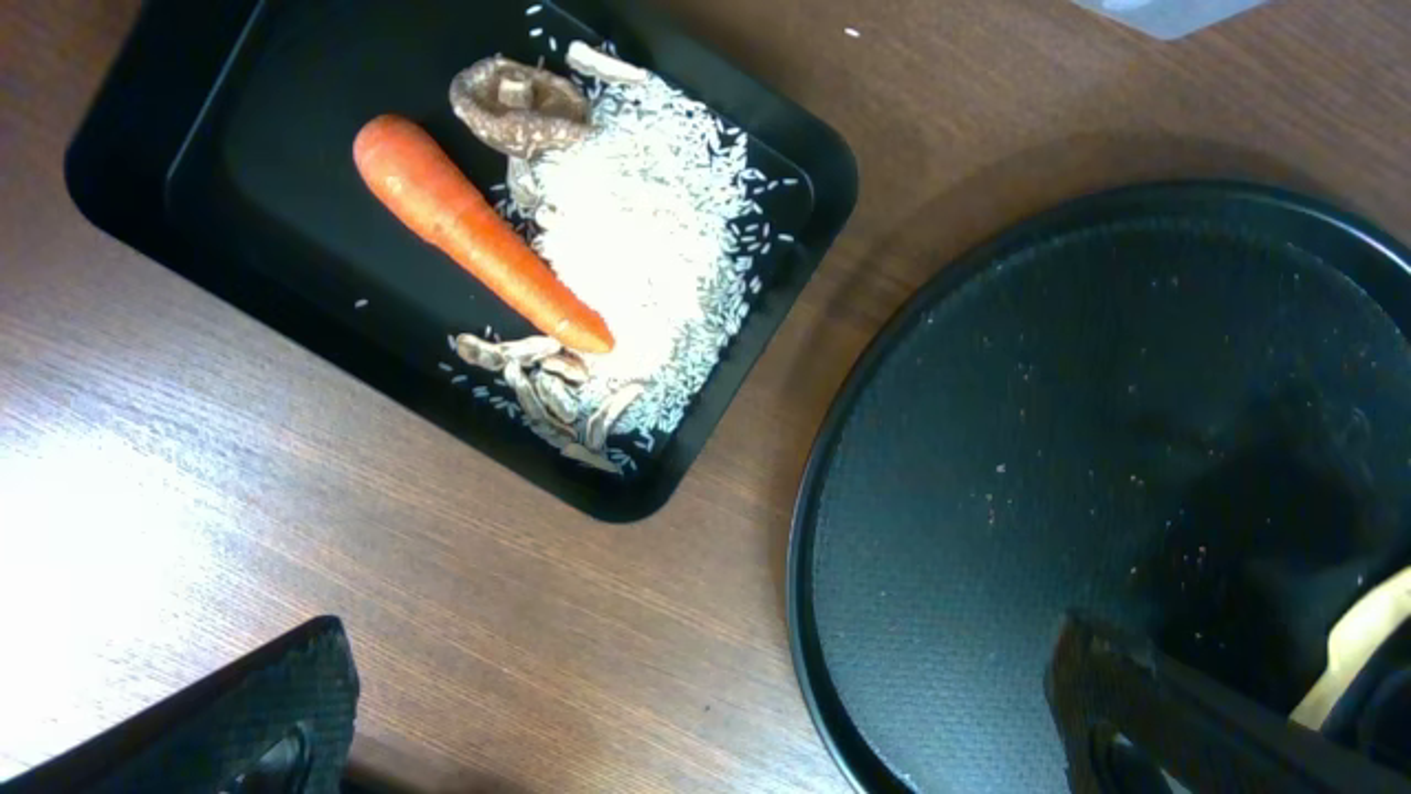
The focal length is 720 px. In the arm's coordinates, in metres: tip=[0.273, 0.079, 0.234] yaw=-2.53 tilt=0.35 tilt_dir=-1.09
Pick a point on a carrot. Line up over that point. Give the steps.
Carrot: at (413, 177)
Going straight down, the gripper lands at: (681, 416)
Gap right in the image: about -0.109 m
Gap up in the image: about 0.101 m
Image right, in the arm's axes = (cos(yaw), sin(yaw)) = (cos(-2.53), sin(-2.53)) = (-0.819, -0.574)
Image up, in the arm's axes = (-sin(yaw), cos(yaw)) = (0.574, -0.819)
Move = gap right * image right + gap up * image up = -0.109 * (-0.819, -0.574) + 0.101 * (0.574, -0.819) = (0.147, -0.020) m
Goal = tip + move = (0.273, 0.079) + (0.147, -0.020) = (0.420, 0.059) m
Distance to move = sqrt(0.147^2 + (-0.020)^2) = 0.148 m
Lined up before the move (within 0.02 m)? 0.148 >= 0.02, so no
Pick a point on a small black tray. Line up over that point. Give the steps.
Small black tray: at (208, 168)
Going straight down, the gripper lands at: (681, 416)
Gap right in the image: about -0.207 m
Gap up in the image: about 0.109 m
Image right, in the arm's axes = (cos(yaw), sin(yaw)) = (cos(-2.53), sin(-2.53)) = (-0.819, -0.574)
Image up, in the arm's axes = (-sin(yaw), cos(yaw)) = (0.574, -0.819)
Move = gap right * image right + gap up * image up = -0.207 * (-0.819, -0.574) + 0.109 * (0.574, -0.819) = (0.232, 0.030) m
Goal = tip + move = (0.273, 0.079) + (0.232, 0.030) = (0.505, 0.109) m
Distance to move = sqrt(0.232^2 + 0.030^2) = 0.234 m
Lined up before the move (within 0.02 m)? 0.234 >= 0.02, so no
